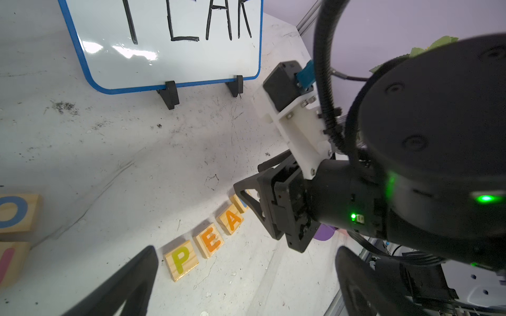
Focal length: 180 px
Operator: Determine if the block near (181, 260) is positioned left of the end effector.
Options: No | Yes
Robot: Yes
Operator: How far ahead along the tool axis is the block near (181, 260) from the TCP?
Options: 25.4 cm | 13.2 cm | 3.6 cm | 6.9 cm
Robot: 6.9 cm
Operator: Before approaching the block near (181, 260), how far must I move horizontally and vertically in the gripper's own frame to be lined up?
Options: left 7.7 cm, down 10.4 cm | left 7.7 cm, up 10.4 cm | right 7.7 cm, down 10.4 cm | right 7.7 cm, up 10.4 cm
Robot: left 7.7 cm, down 10.4 cm
